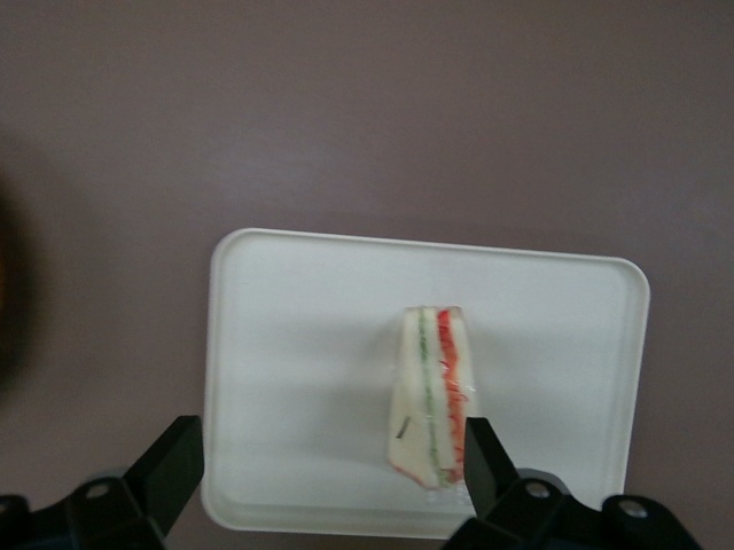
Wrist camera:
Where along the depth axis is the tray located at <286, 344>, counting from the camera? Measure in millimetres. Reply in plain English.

384 millimetres from the camera.

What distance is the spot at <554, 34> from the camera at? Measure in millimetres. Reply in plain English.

It's roughly 375 millimetres from the lens.

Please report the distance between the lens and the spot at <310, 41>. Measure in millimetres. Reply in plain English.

About 367 millimetres from the camera.

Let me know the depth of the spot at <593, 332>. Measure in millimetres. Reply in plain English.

Depth: 396 millimetres.

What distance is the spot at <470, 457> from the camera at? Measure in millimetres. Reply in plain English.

I'd say 136 millimetres.

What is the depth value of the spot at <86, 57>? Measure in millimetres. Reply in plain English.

Around 361 millimetres.

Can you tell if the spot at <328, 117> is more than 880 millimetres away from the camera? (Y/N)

N

